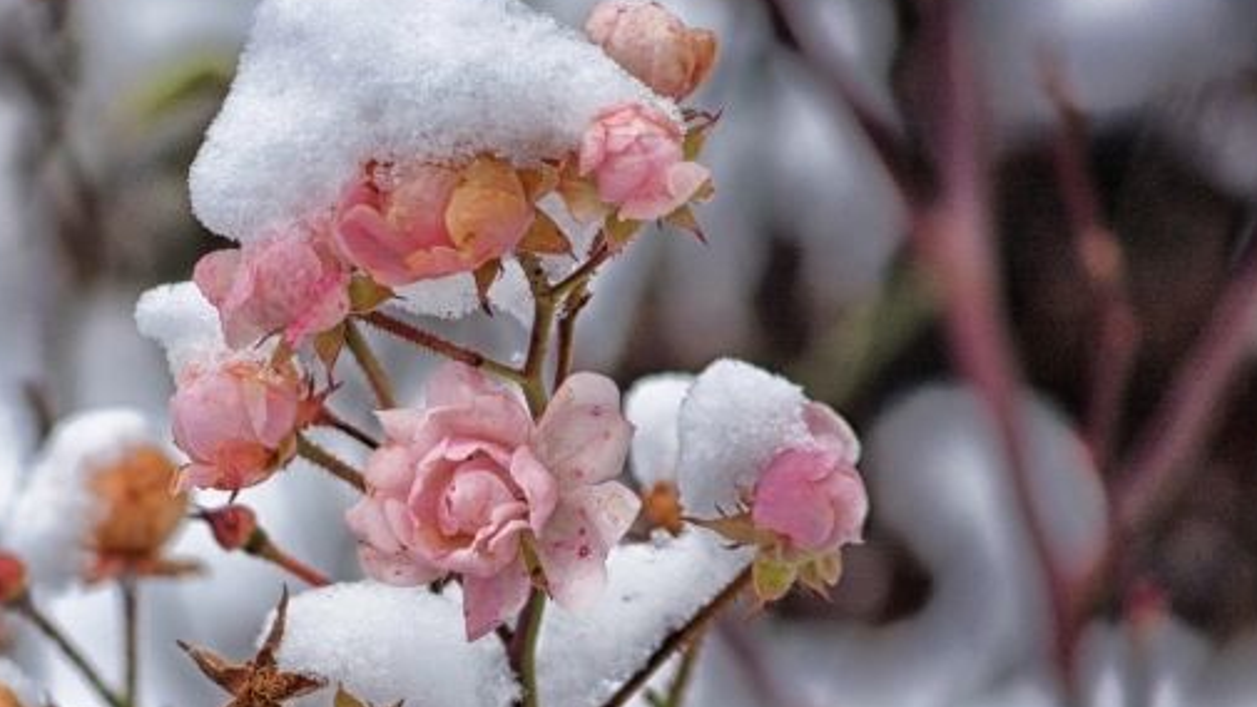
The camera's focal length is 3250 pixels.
How far back from the lens is the point at (307, 247)? [cm] Around 37.5cm.
At what distance from the camera does the pink rose at (499, 494) appear? [cm] Around 36.4cm.
Find the distance between the point at (372, 675) and the camera. [cm] Around 39.4cm.
How far away from the viewer does the point at (265, 307) sit? [cm] Around 37.6cm.
